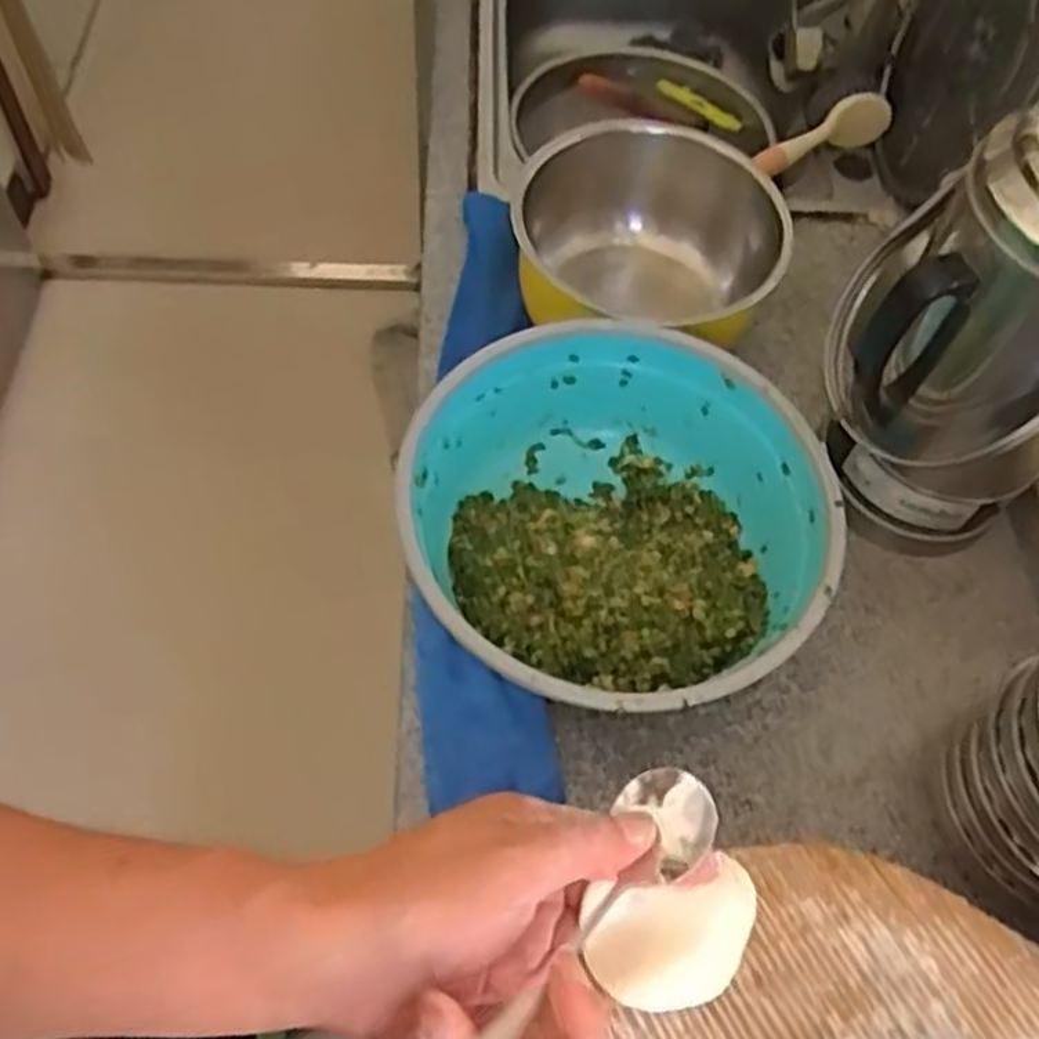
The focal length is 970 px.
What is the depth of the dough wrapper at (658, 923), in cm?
38.0
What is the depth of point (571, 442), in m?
0.639
